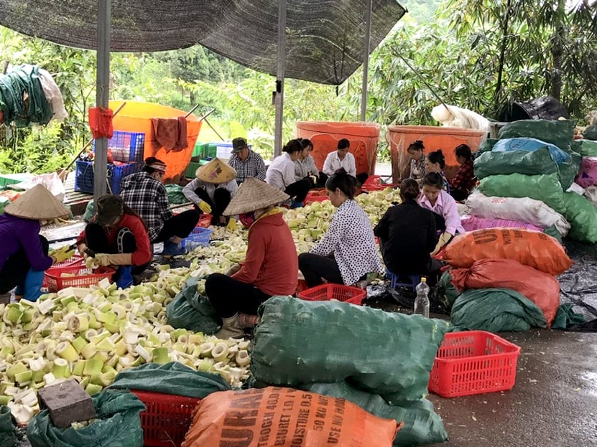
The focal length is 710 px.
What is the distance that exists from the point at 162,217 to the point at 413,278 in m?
2.40

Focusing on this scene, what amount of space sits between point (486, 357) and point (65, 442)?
7.37 feet

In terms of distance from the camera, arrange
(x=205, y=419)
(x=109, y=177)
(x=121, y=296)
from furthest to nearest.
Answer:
(x=109, y=177) → (x=121, y=296) → (x=205, y=419)

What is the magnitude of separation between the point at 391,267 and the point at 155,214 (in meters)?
2.26

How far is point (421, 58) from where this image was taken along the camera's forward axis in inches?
640

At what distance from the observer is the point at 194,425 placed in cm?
284

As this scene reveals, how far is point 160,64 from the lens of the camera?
66.1ft

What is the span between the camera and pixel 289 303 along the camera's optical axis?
119 inches

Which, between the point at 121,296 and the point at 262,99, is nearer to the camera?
the point at 121,296

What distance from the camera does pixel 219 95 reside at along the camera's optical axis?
2015 centimetres

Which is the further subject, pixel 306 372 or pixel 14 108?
pixel 14 108

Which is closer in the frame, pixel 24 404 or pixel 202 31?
pixel 24 404

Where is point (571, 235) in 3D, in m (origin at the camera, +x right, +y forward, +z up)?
(3.11, 7.99, -0.14)

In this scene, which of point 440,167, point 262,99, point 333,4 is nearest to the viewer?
point 440,167

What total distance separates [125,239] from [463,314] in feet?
8.50

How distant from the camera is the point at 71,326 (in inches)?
158

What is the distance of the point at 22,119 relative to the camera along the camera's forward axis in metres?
8.83

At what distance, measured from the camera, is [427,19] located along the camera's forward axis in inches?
1027

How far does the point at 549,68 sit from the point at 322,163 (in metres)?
5.98

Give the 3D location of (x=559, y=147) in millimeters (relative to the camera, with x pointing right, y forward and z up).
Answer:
(2873, 7731, 839)

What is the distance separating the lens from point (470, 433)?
3.47 metres

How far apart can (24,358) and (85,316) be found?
0.42 metres

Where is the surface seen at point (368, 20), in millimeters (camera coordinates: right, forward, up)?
(1234, 12355, 3562)
